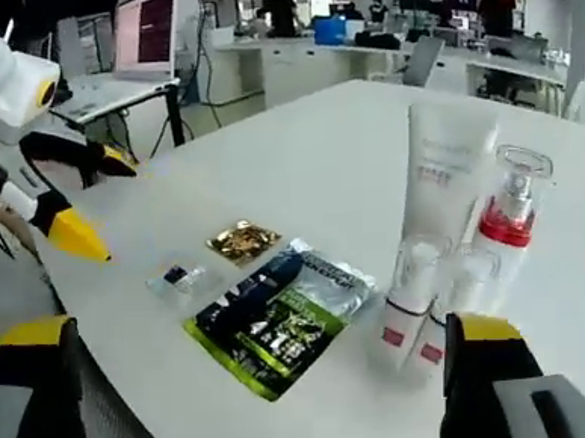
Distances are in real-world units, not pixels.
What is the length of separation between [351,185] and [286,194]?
10.0 cm

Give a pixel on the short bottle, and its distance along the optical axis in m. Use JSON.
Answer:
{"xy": [463, 287], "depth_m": 0.152}

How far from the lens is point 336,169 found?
1.697 feet

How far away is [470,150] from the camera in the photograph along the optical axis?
16.8cm

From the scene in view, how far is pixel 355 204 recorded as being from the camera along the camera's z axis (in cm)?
42.9

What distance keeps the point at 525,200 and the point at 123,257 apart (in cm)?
40.1

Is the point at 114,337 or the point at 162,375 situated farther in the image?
the point at 114,337

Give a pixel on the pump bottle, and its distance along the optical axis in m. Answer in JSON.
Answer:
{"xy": [507, 212], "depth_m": 0.160}

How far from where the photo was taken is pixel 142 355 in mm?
241

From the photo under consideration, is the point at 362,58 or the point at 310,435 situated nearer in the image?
the point at 310,435

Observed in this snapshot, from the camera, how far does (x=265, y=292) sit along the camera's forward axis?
30.2 cm

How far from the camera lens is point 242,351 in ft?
0.814

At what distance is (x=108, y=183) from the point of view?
524 millimetres

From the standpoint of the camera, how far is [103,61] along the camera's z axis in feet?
12.663

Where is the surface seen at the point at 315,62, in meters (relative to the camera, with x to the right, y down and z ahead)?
(0.219, -1.349, 2.536)

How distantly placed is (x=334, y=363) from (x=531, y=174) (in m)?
0.194

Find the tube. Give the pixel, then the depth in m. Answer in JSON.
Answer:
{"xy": [448, 172], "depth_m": 0.183}

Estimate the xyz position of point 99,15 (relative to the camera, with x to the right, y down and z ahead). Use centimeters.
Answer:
(-294.2, -306.3, 348.6)

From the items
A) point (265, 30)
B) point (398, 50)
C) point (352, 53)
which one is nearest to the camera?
point (398, 50)
